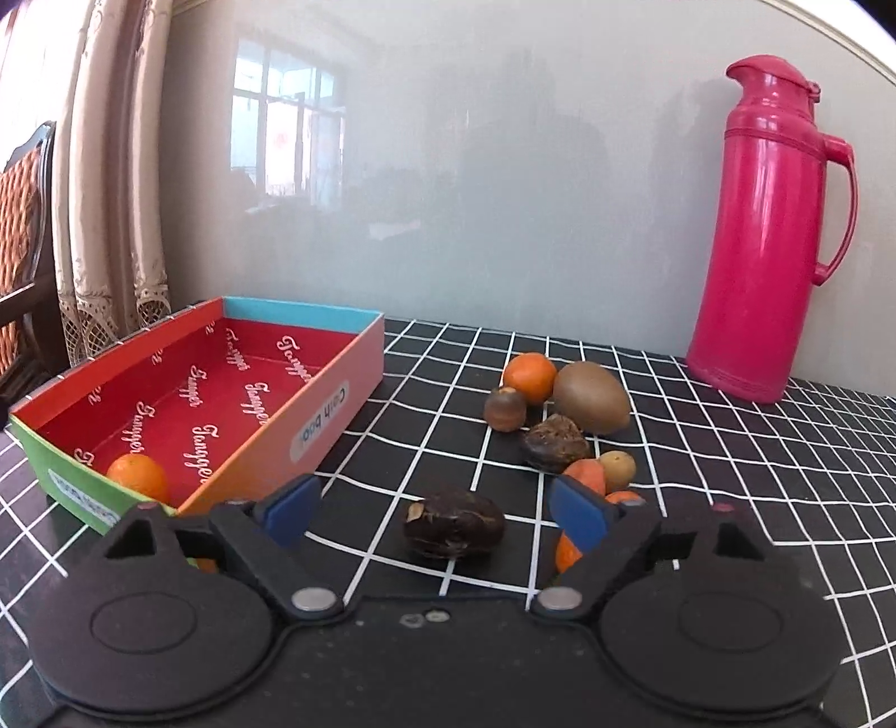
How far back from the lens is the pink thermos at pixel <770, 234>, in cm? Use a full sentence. From the lens, the pink thermos at pixel <770, 234> is about 29.5 cm away.
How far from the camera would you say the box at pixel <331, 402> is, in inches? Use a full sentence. The z-distance from the camera to the box at pixel <331, 402> is 9.6 in.
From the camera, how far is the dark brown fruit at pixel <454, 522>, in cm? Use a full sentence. Along the camera's viewing axis, the dark brown fruit at pixel <454, 522> is 16.8 cm out.
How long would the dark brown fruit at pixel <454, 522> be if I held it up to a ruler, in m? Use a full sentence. At its longest, the dark brown fruit at pixel <454, 522> measures roughly 0.045 m.
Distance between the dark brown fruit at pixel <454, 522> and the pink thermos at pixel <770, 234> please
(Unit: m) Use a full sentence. From the dark brown fruit at pixel <454, 522> to the pink thermos at pixel <770, 234> it is 0.403 m.
